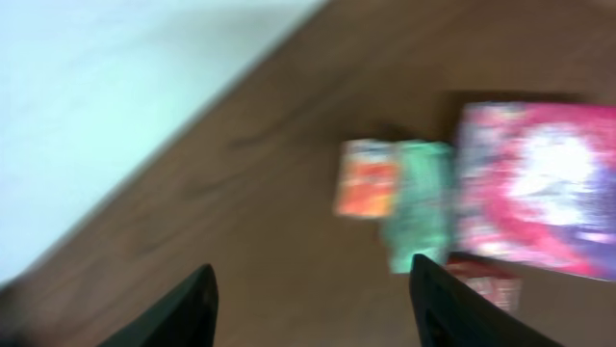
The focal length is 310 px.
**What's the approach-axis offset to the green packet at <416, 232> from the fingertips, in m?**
0.140 m

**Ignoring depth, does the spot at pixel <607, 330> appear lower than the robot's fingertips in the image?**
yes

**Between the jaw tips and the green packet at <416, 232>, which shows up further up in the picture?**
the green packet at <416, 232>

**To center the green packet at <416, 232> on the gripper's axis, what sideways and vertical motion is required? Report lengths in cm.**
right 9.0 cm, then down 8.0 cm

